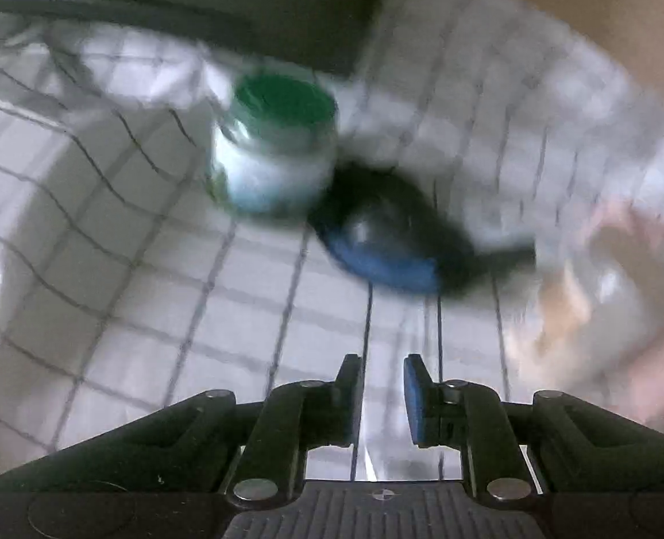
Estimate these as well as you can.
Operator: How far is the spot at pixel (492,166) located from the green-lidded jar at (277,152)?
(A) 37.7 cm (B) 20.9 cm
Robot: B
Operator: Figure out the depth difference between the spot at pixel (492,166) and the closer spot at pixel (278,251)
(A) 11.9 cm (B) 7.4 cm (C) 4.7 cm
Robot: B
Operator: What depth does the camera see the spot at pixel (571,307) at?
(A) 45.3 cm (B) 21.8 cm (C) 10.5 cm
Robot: B
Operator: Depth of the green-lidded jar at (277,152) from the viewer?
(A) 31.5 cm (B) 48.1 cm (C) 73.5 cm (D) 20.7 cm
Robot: D
